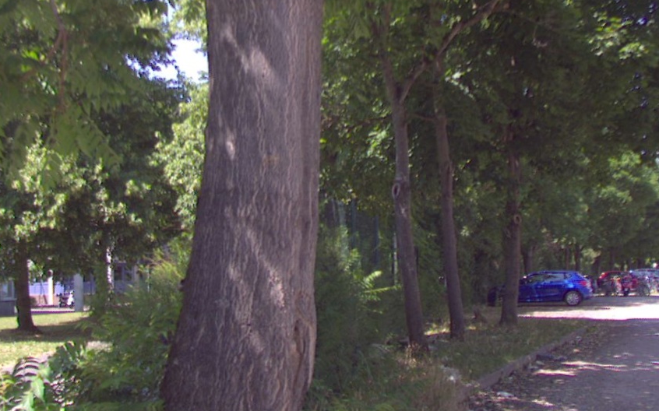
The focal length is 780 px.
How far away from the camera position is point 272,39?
2.95 m

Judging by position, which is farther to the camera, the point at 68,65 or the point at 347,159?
the point at 347,159

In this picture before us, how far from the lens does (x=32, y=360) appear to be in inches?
524

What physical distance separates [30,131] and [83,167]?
1502 cm

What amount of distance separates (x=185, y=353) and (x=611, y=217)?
56.7 m

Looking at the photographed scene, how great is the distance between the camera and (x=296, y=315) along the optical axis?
9.26 feet

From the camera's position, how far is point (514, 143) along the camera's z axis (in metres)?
15.9

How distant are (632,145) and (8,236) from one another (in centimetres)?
1442

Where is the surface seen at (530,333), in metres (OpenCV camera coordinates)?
(3.68, 2.34, 14.89)

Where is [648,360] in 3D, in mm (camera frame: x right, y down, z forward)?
(4721, 2274, 12143)

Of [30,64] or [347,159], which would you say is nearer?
[30,64]

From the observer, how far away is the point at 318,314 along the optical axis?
2.98 m

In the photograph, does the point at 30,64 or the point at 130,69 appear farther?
the point at 130,69

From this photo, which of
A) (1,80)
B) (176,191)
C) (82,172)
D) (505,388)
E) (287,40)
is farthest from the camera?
(176,191)

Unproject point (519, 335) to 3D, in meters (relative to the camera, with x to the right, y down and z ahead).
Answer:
(3.44, 2.35, 14.69)

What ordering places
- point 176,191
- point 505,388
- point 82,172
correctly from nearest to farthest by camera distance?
point 505,388, point 82,172, point 176,191

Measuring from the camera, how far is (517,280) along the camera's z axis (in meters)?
16.6

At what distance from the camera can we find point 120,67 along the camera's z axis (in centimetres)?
388

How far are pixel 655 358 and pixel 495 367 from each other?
150 inches

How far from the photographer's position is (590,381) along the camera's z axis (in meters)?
9.82

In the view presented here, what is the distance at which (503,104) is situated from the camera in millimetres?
12730

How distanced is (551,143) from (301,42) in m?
12.9

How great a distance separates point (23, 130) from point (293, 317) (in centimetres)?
195
